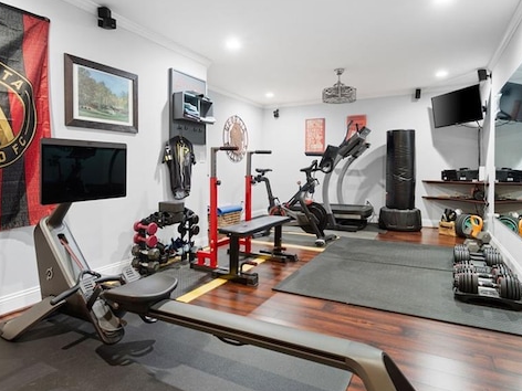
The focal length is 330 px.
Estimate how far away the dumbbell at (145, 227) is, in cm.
353.9
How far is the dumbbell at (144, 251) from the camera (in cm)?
349.8
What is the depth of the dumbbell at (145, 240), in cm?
350.7
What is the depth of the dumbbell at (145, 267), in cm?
350.8
